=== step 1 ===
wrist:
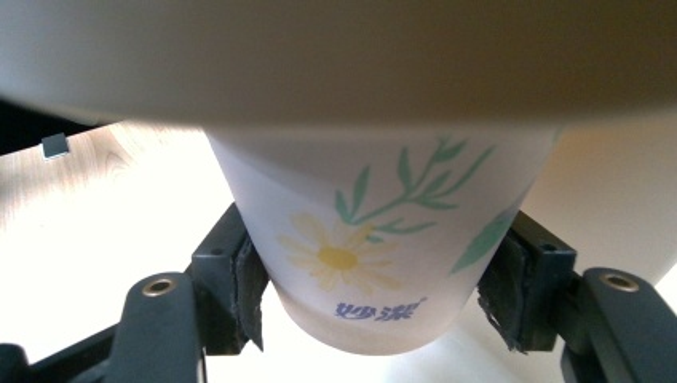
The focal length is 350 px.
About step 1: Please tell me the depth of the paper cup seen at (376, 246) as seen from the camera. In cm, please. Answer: approximately 5.6 centimeters
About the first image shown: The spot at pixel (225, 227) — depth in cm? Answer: approximately 8.0 centimeters
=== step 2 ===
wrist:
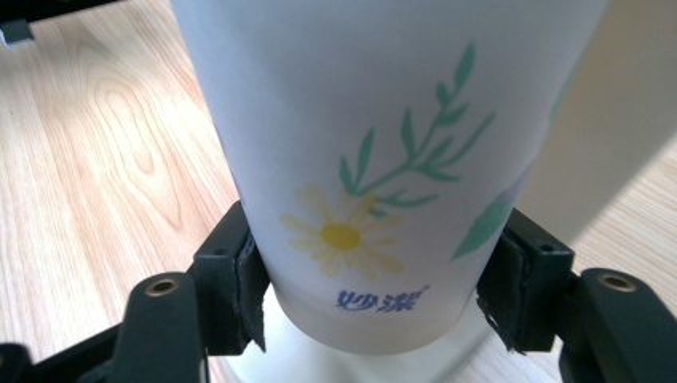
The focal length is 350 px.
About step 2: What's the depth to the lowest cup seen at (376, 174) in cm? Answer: approximately 4.6 centimeters
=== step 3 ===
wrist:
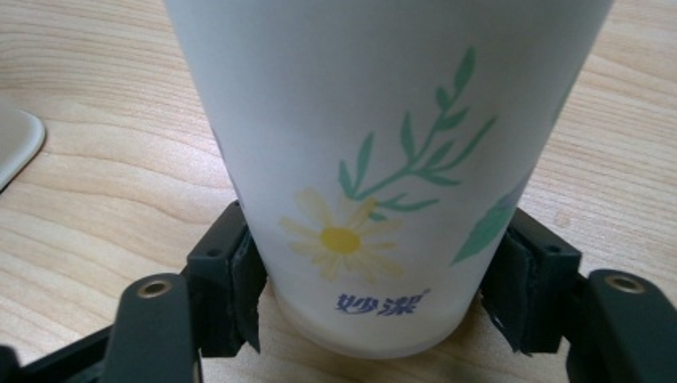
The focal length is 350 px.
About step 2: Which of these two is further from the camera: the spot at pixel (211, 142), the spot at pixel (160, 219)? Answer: the spot at pixel (211, 142)
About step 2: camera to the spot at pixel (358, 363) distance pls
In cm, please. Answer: approximately 12.6 centimeters
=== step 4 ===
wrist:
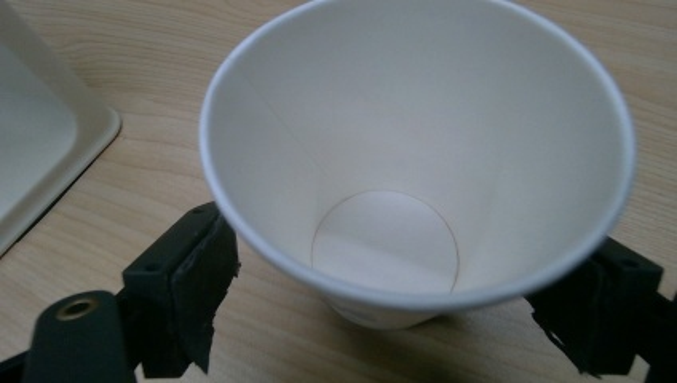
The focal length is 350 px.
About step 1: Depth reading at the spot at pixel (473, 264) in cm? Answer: approximately 6.5 centimeters
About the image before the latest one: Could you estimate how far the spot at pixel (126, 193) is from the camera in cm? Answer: approximately 12.5 centimeters
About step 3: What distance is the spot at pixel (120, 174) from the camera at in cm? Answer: approximately 12.9 centimeters
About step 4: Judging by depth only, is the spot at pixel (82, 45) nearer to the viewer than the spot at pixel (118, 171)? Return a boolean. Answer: false
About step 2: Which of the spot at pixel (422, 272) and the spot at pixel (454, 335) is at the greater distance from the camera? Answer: the spot at pixel (454, 335)
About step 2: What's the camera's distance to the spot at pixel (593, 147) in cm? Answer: approximately 9.3 centimeters
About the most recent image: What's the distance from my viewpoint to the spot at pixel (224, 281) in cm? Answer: approximately 8.2 centimeters
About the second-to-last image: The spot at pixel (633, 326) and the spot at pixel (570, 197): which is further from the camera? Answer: the spot at pixel (570, 197)
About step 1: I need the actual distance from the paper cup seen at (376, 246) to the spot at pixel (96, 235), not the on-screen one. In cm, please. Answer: approximately 26.5 centimeters
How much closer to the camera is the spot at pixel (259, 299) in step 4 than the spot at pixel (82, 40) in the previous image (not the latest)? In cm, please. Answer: 4.2 centimeters
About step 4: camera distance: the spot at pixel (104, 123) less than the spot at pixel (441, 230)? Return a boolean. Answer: false
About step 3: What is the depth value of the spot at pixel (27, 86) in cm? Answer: approximately 15.4 centimeters
